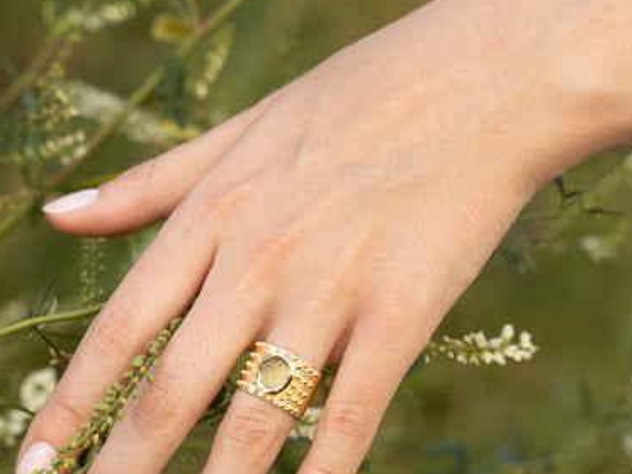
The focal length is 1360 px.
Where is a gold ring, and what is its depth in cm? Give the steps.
Position in the image: (279, 378)
Endpoints: (248, 361), (311, 395)
Size in the image = √((311 − 248)² + (395 − 361)²) = 72 px
Physical size ≈ 2.1 cm
Depth = focal length × physical size ÷ size in the image = 1360 × 2.1 ÷ 72 = 39.7 cm
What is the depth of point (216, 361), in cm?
40.4
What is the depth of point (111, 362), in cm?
40.9
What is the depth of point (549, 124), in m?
0.41
